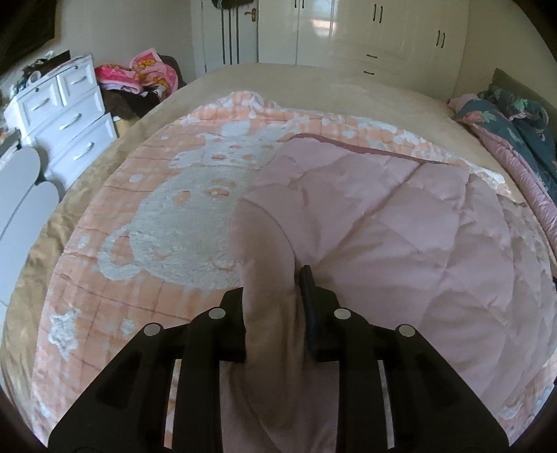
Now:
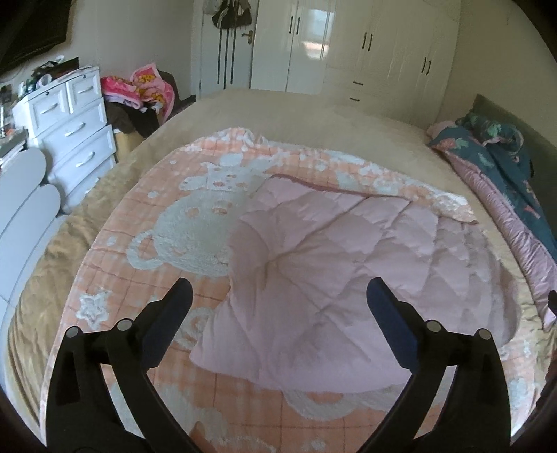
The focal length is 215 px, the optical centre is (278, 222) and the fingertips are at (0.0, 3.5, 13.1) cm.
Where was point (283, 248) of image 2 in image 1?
[320, 248]
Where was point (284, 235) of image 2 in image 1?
[319, 226]
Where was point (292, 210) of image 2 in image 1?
[327, 180]
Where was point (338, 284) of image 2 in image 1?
[417, 312]
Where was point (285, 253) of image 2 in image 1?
[325, 258]
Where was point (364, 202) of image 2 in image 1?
[420, 170]
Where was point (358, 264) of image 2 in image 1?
[440, 270]
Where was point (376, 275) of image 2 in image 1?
[464, 288]
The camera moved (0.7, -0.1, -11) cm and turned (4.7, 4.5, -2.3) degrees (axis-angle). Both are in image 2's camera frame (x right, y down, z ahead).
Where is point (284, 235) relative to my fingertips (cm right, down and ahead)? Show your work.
Same point in image 1: (319, 226)
Lens distortion: small
With the camera's turn undone = (319, 226) rotated by (-4.7, -4.5, 2.3) degrees = (301, 245)
Disparity in x = 301 - 284 = 17 px
Pixels from centre = 301 - 278 = 23 px
Depth = (focal length * move right - pixels from centre * move ahead) / disparity = (215 * 0.7 - 23 * (-11)) / 17 = (150.5 - (-253)) / 17 = 403.5 / 17 = 23.7 cm
Right of the camera = (x - centre x) * depth / focal length = (284 - 278) * 23.7 / 215 = 0.7 cm
Down from the camera = (y - centre y) * depth / focal length = (235 - 222) * 23.7 / 215 = 1.4 cm
From the fingertips = (right, down, depth) - fingertips = (0.7, 1.4, 23.7) - (0.0, 3.5, 13.1) = (0.7, -2.1, 10.6) cm
Would the fingertips close on that exact spot? no
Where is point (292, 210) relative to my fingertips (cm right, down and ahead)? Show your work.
Same point in image 1: (327, 180)
Lens distortion: small
With the camera's turn undone = (327, 180) rotated by (-4.7, -4.5, 2.3) degrees = (310, 200)
Disparity in x = 310 - 292 = 18 px
Pixels from centre = 310 - 278 = 32 px
Depth = (focal length * move right - pixels from centre * move ahead) / disparity = (215 * 0.7 - 32 * (-11)) / 18 = (150.5 - (-352)) / 18 = 502.5 / 18 = 27.9 cm
Right of the camera = (x - centre x) * depth / focal length = (292 - 278) * 27.9 / 215 = 1.8 cm
Down from the camera = (y - centre y) * depth / focal length = (210 - 222) * 27.9 / 215 = -1.6 cm
From the fingertips = (right, down, depth) - fingertips = (1.8, -1.6, 27.9) - (0.0, 3.5, 13.1) = (1.8, -5.1, 14.8) cm
Would the fingertips close on that exact spot? no
